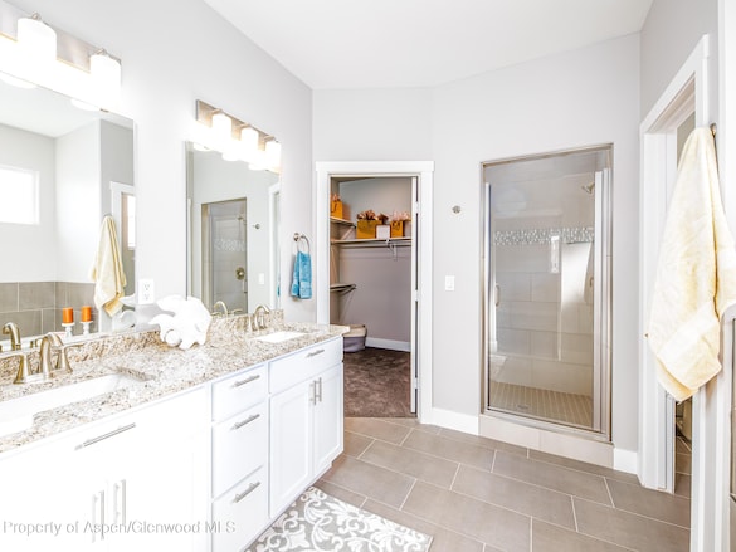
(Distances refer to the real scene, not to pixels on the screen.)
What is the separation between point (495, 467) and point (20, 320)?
256cm

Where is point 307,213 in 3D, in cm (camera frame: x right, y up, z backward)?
(-49, 51, -281)

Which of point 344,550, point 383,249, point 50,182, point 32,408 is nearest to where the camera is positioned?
point 32,408

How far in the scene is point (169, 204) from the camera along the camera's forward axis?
1741 mm

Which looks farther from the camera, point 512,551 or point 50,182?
point 512,551

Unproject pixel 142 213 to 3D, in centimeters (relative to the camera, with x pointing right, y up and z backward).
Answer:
(-107, 30, -162)

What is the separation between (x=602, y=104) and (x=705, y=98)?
1042mm

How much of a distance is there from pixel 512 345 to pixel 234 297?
2011 millimetres

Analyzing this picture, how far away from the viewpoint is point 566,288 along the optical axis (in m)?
2.49

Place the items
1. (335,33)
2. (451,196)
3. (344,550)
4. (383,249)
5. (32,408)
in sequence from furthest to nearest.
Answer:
(383,249)
(451,196)
(335,33)
(344,550)
(32,408)

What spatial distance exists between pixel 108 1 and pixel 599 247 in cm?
296

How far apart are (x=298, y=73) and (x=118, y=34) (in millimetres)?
1363

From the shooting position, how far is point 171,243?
175 cm

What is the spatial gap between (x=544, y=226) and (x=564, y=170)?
0.40m

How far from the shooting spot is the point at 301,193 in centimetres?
275

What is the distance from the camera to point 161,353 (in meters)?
1.55

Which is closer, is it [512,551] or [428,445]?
[512,551]

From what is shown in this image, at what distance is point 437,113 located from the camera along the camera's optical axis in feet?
9.26

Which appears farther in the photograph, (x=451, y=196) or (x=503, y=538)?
(x=451, y=196)

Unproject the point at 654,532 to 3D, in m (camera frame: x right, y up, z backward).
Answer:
(1.36, -1.22, -1.72)

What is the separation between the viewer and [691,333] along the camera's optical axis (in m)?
1.30

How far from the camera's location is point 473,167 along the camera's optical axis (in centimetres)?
270

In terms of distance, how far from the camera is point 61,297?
4.43ft
